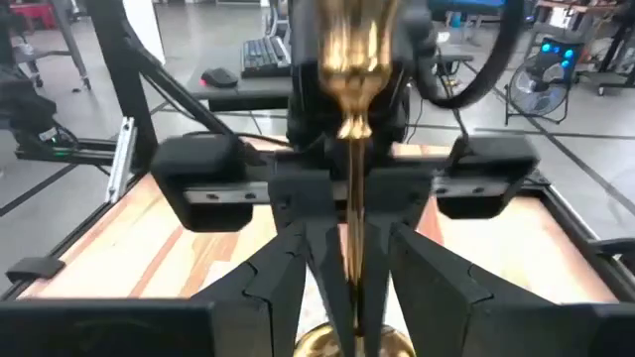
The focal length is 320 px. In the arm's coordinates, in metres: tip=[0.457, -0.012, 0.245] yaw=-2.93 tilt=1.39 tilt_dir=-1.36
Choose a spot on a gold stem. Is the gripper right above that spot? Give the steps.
Gold stem: pixel (355, 259)
Spot straight below the gripper: (344, 281)
Gap right in the picture ≈ 0.005 m
Gap up in the picture ≈ 0.010 m
Picture right, in the arm's axes = (cos(yaw), sin(yaw)) = (cos(-2.93), sin(-2.93)) = (-0.978, -0.210)
Picture up, in the arm's axes = (-sin(yaw), cos(yaw)) = (0.210, -0.978)
Move = gap right · picture right + gap up · picture up = 0.005 · (-0.978, -0.210) + 0.010 · (0.210, -0.978) = (-0.003, -0.011) m
New position = tip + move = (0.457, -0.012) + (-0.003, -0.011) = (0.454, -0.023) m
Distance to move = √((-0.003)² + (-0.011)²) = 0.011 m
Lined up (within 0.02 m)? 0.011 < 0.02, so yes
